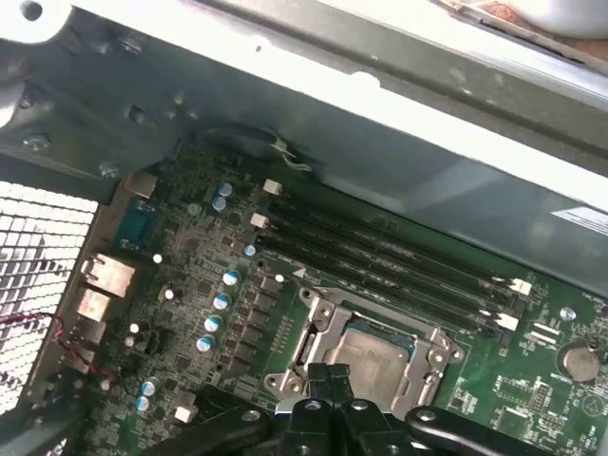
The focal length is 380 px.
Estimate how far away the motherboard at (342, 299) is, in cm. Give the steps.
Actual size ≈ 27.8 cm
Edge pixels: (132, 299), (601, 299)
Size in the image = 601 - 132 = 469 px
Depth = focal length × actual size / size in the image = 380 × 27.8 / 469 = 22.5 cm
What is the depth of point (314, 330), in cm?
21.9
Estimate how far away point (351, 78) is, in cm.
7.7
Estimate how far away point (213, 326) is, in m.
0.215
